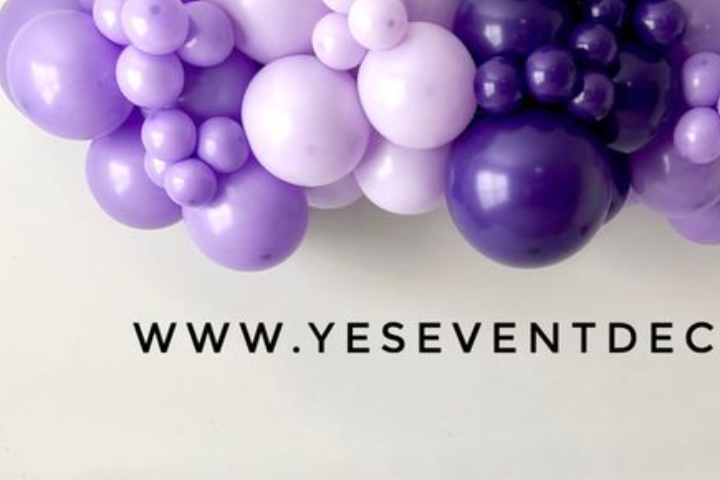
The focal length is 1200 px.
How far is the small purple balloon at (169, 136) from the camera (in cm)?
168.1
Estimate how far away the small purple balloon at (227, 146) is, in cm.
170.5
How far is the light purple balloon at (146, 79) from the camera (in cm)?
164.1
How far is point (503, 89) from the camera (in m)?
1.691
